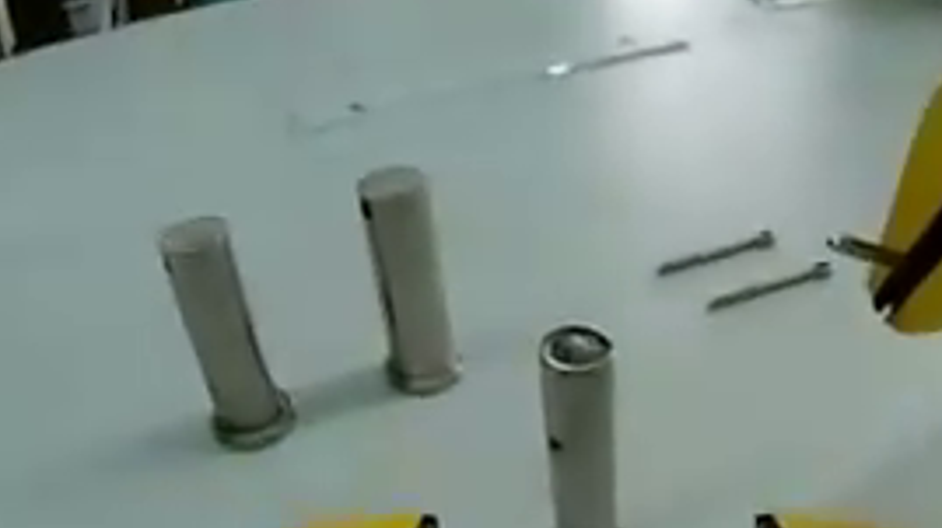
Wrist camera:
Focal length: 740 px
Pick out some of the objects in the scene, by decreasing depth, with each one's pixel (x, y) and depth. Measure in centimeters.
silver metal cylinder: [397, 211]; 18.9 cm
silver metal cylinder: [250, 407]; 18.7 cm

